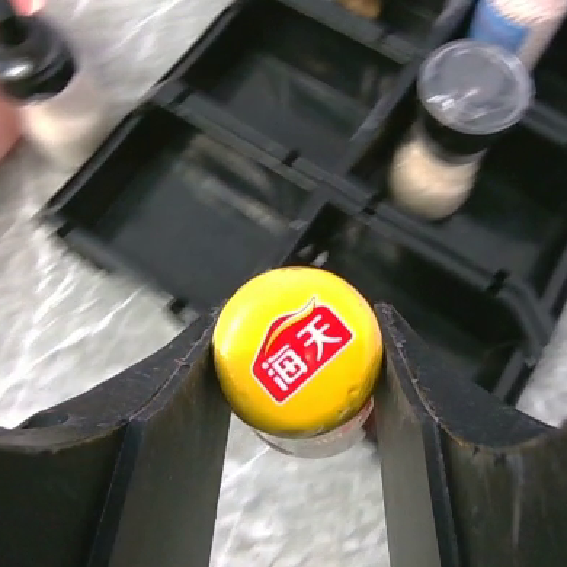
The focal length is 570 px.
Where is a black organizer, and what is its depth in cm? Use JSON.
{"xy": [246, 169], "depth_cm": 40.1}
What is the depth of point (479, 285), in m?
0.342
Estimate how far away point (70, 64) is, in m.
0.376
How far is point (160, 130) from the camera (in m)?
0.438
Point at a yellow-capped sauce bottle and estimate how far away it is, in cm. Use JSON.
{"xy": [298, 345], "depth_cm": 10.8}
